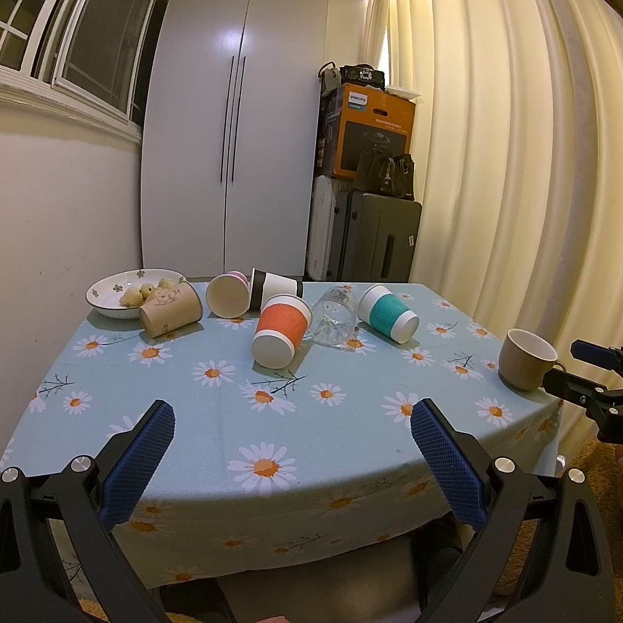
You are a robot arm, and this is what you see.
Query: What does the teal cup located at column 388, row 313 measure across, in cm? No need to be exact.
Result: 7
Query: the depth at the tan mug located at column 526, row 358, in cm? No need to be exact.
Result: 33
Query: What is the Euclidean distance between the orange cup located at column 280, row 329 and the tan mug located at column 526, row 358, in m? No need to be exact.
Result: 0.36
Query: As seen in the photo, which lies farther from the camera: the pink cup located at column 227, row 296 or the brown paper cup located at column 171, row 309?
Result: pink cup
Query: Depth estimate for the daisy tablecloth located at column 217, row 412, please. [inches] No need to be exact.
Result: 12
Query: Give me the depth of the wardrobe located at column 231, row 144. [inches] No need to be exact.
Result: 56
